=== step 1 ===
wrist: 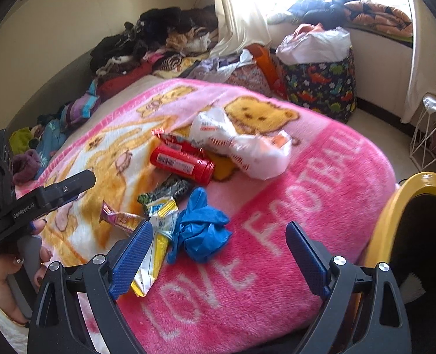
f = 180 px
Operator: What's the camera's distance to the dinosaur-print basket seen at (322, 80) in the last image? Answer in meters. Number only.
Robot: 0.785
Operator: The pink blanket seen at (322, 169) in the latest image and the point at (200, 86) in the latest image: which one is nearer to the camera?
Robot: pink blanket seen at (322, 169) in the latest image
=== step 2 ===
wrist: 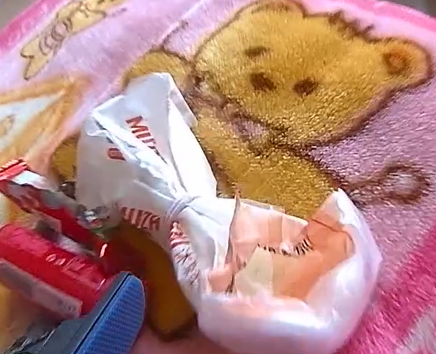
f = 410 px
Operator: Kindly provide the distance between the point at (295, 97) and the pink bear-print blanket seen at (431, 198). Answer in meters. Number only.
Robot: 0.095
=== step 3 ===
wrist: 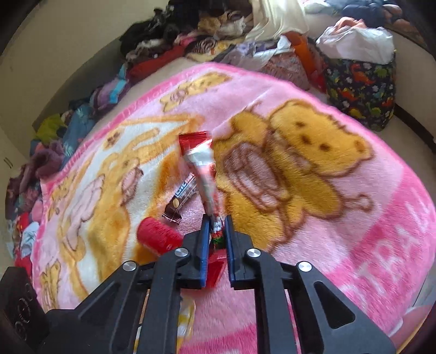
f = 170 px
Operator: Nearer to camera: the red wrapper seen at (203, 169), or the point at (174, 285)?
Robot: point at (174, 285)
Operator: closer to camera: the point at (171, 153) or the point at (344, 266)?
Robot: point at (344, 266)
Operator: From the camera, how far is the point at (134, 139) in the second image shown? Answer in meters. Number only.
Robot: 0.198
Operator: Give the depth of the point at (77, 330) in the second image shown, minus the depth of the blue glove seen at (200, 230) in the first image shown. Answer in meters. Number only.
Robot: -0.076
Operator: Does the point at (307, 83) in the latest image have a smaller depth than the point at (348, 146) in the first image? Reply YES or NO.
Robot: NO
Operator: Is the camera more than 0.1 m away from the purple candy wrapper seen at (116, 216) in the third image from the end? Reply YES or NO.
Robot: YES
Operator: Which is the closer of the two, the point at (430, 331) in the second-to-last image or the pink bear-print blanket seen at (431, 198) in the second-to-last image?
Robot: point at (430, 331) in the second-to-last image
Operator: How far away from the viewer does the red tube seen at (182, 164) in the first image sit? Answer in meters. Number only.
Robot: 0.240
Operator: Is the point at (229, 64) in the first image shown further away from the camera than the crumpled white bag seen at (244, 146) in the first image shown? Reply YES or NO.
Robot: YES
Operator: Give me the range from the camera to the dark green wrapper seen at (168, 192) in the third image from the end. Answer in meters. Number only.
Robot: 0.227
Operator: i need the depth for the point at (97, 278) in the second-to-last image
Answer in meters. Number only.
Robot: 0.182
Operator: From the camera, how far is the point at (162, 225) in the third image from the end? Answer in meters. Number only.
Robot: 0.182
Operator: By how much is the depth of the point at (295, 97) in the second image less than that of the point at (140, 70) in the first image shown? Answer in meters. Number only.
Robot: 1.074
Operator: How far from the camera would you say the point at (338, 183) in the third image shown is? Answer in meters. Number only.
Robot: 0.143
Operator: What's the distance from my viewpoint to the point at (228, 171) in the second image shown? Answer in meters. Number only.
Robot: 0.217
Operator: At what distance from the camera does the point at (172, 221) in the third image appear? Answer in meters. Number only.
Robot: 0.182
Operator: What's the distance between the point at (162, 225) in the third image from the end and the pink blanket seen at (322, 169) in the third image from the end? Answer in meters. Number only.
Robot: 0.211
